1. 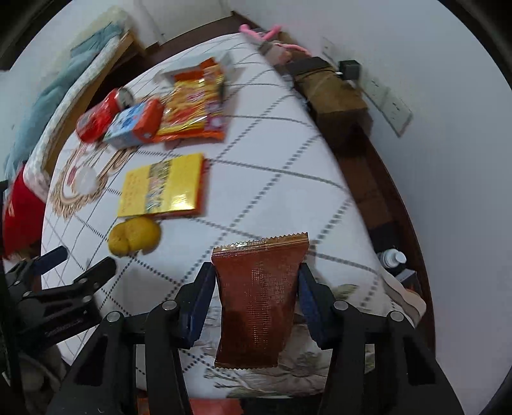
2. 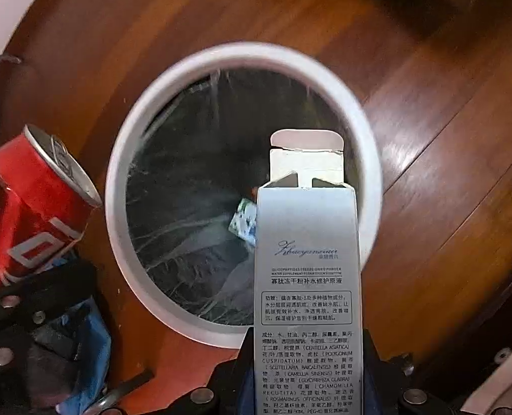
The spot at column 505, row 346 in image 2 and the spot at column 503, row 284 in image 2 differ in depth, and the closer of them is the spot at column 505, row 346 in image 2.
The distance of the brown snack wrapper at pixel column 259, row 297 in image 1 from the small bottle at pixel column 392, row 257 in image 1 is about 41.7 centimetres.
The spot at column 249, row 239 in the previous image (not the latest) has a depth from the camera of 14.7 centimetres.
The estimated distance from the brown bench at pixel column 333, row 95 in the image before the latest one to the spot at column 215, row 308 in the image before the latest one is 56.6 centimetres.
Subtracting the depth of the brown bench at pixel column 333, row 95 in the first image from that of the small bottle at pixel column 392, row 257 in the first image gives -7.4 centimetres.
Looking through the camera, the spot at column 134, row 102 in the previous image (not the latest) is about 24.7 centimetres away.
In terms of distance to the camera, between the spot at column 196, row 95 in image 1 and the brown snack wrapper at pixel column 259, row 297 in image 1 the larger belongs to the spot at column 196, row 95 in image 1.
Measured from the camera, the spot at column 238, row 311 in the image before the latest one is 10.1 centimetres away.
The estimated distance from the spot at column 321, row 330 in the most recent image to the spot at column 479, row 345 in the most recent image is 39.9 centimetres.
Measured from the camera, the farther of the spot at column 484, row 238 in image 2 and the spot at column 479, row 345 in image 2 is the spot at column 484, row 238 in image 2.
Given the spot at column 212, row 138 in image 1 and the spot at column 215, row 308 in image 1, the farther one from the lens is the spot at column 212, row 138 in image 1.
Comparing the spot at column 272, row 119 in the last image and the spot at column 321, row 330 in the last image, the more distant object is the spot at column 272, row 119 in the last image.
